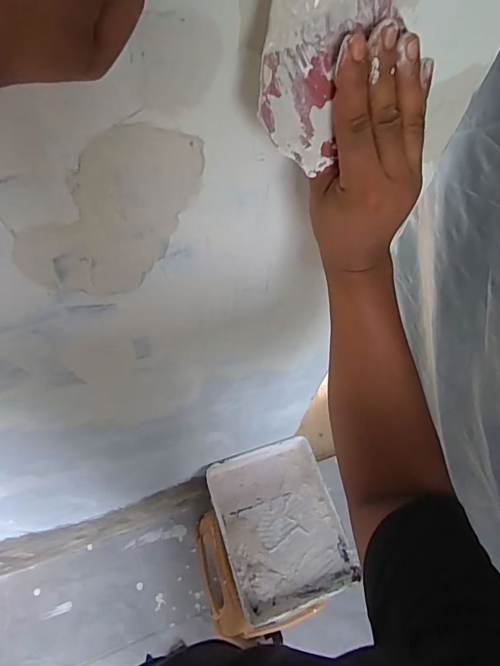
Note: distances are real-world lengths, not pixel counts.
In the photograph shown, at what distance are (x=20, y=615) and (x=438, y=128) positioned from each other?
5.095ft

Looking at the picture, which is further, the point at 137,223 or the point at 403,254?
the point at 403,254

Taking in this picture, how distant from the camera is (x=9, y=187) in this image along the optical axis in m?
0.286

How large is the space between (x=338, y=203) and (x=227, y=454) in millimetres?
817

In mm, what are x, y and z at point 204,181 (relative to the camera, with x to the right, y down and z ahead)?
(-36, -120, 335)

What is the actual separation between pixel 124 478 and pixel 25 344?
1.863 ft

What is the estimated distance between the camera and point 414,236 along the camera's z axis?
28.41 inches

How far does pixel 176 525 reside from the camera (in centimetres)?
140.0

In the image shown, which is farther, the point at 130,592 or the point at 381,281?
the point at 130,592

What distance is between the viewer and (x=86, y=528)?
1.163m

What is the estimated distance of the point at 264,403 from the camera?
0.813 meters

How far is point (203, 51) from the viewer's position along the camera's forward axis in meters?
0.258

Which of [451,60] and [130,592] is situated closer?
[451,60]

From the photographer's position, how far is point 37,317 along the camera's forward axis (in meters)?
0.396

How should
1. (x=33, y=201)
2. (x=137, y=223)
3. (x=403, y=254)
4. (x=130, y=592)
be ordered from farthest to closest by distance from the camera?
1. (x=130, y=592)
2. (x=403, y=254)
3. (x=137, y=223)
4. (x=33, y=201)

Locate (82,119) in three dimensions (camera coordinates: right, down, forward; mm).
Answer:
(-105, -134, 266)

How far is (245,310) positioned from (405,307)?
45.3 cm

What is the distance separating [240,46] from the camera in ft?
0.860

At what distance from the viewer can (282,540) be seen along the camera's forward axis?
1005 mm

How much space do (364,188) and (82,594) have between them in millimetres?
1453

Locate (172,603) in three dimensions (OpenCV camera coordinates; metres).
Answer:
(-0.235, 0.819, 1.288)

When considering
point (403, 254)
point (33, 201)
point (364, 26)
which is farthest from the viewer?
point (403, 254)

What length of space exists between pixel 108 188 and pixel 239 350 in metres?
0.319
